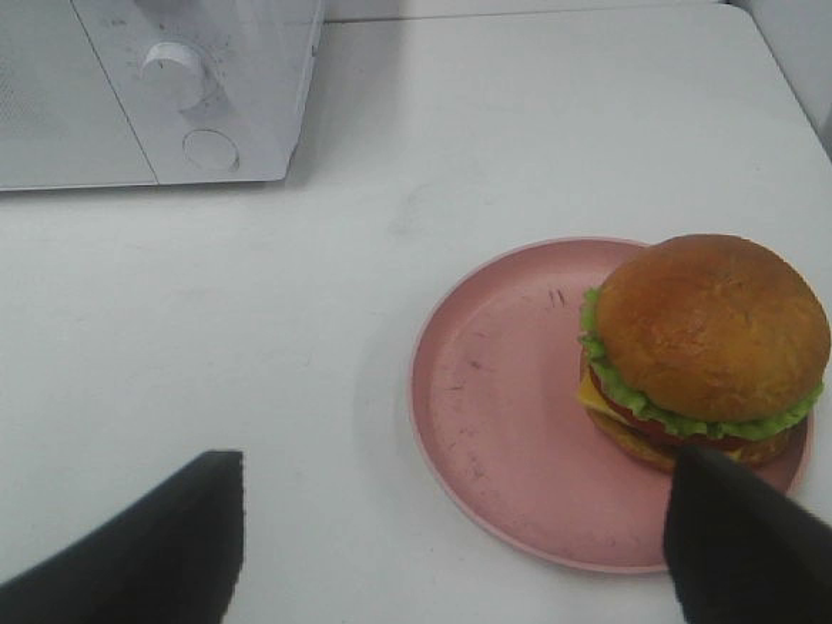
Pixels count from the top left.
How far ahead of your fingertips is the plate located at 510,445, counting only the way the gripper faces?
Roughly 23.4 cm.
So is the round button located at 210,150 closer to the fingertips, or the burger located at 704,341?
The nearer one: the burger.
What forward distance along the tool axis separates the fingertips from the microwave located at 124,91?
Roughly 37.9 cm ahead of the tips.
